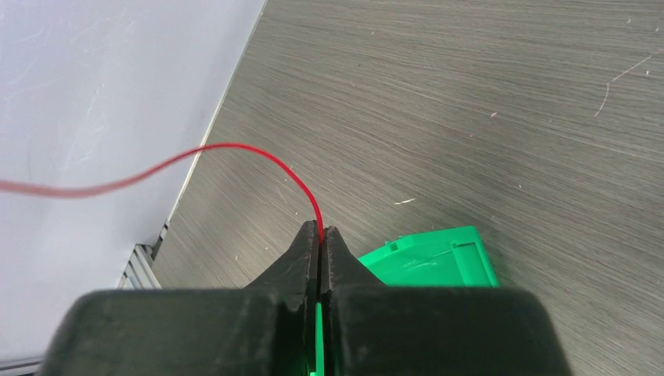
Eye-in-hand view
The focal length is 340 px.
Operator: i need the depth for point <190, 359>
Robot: Roughly 3.1 centimeters from the viewpoint.
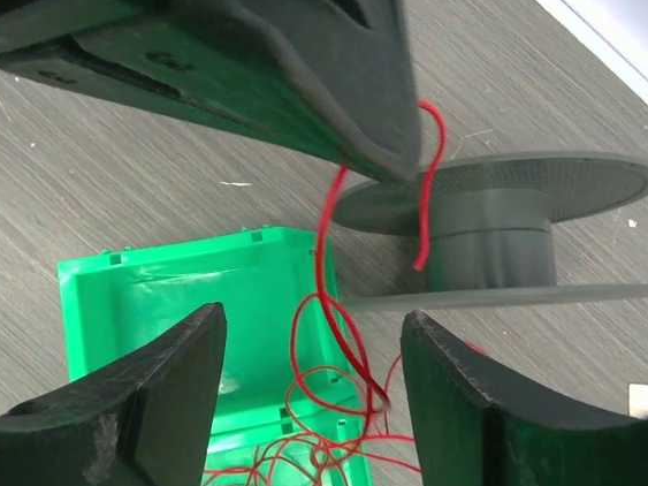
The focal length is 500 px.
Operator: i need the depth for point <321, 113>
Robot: Roughly 7.9 centimeters from the viewpoint.
